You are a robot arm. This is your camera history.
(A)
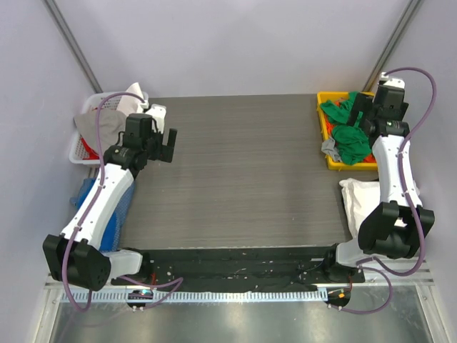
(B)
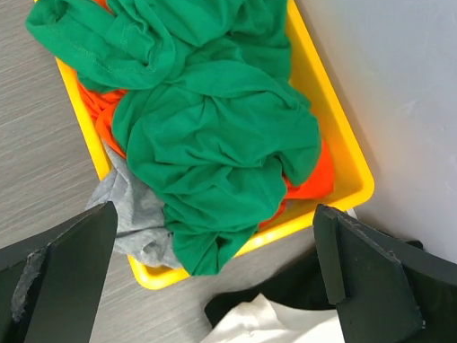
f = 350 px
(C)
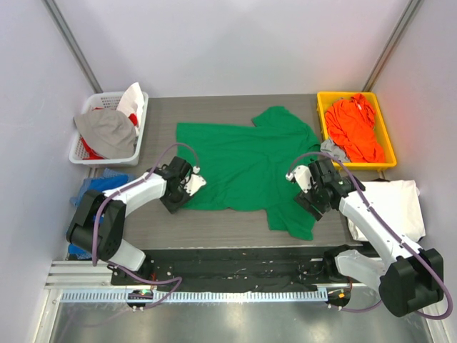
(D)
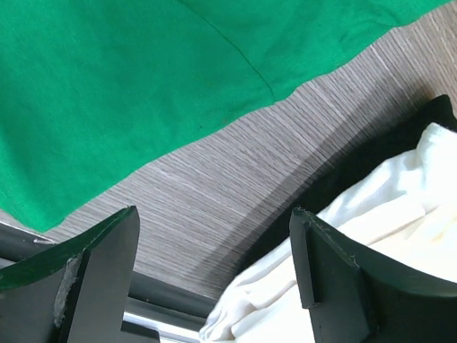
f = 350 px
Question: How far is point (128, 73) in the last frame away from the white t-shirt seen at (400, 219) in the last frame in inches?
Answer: 7

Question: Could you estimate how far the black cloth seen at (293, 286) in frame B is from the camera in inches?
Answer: 15

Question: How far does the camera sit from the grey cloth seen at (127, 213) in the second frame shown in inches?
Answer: 12

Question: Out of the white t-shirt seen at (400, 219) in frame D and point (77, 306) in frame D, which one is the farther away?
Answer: white t-shirt seen at (400, 219) in frame D

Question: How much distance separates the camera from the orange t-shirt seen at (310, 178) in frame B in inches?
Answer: 14

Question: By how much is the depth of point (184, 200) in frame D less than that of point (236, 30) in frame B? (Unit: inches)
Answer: 3

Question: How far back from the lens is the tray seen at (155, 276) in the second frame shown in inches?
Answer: 13

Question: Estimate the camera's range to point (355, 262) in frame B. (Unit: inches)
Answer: 4

